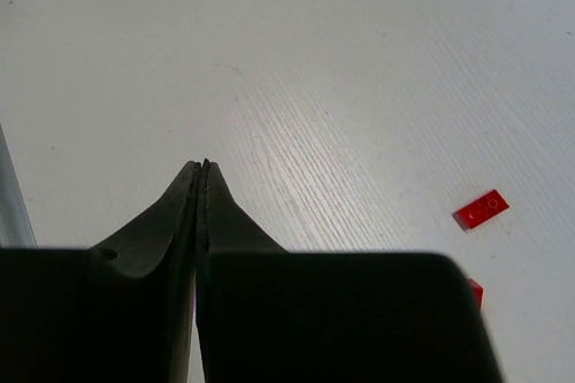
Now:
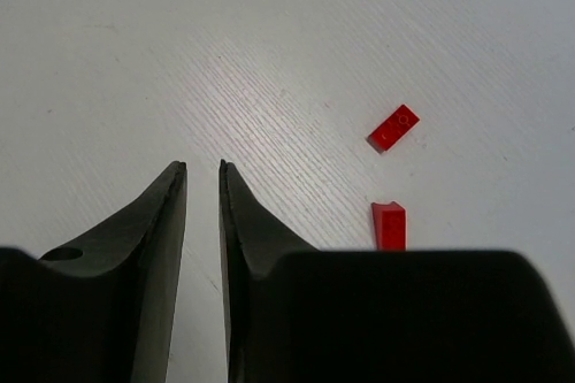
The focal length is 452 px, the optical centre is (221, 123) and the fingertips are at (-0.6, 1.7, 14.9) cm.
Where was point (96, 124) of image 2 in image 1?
[208, 150]
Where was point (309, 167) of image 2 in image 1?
[394, 229]
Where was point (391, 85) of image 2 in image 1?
[484, 170]
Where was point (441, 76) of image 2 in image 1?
[535, 170]
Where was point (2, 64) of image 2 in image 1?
[138, 83]
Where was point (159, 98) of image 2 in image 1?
[267, 138]
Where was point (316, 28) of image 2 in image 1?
[420, 104]
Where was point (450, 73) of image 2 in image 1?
[545, 169]
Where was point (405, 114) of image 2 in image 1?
[495, 199]
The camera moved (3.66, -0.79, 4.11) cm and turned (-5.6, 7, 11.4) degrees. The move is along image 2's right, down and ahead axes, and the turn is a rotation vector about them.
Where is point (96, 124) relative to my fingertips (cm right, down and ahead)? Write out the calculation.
Match in image 1: (208, 150)
Lens distortion: small
Corrected for the turn = (208, 150) rotated by (5.6, -7, -11.4) degrees = (154, 114)
Parallax in x = 154 - 96 = 58 px
Pixels from centre = 154 - 221 = -67 px
Depth = (focal length * move right - pixels from centre * move ahead) / parallax = (452 * 3.66 - (-67) * 4.11) / 58 = (1654.32 - (-275.37)) / 58 = 1929.69 / 58 = 33.3 cm
Right of the camera = (x - centre x) * depth / focal length = (96 - 221) * 33.3 / 452 = -9.2 cm
Down from the camera = (y - centre y) * depth / focal length = (124 - 123) * 33.3 / 452 = 0.1 cm
Offset = (right, down, depth) - fingertips = (-9.2, 0.1, 33.3) - (-0.6, 1.7, 14.9) = (-8.6, -1.6, 18.4) cm
Between the fingers? no
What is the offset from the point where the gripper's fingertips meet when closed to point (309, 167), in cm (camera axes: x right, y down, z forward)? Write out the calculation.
Match in image 1: (394, 229)
Lens distortion: small
Corrected for the turn = (394, 229) rotated by (5.6, -7, -11.4) degrees = (344, 151)
Parallax in x = 344 - 309 = 35 px
Pixels from centre = 344 - 221 = 123 px
Depth = (focal length * move right - pixels from centre * move ahead) / parallax = (452 * 3.66 - 123 * 4.11) / 35 = (1654.32 - 505.53) / 35 = 1148.79 / 35 = 32.8 cm
Right of the camera = (x - centre x) * depth / focal length = (309 - 221) * 32.8 / 452 = 6.4 cm
Down from the camera = (y - centre y) * depth / focal length = (167 - 123) * 32.8 / 452 = 3.2 cm
Offset = (right, down, depth) - fingertips = (6.4, 3.2, 32.8) - (-0.6, 1.7, 14.9) = (7.0, 1.5, 17.9) cm
Between the fingers? no
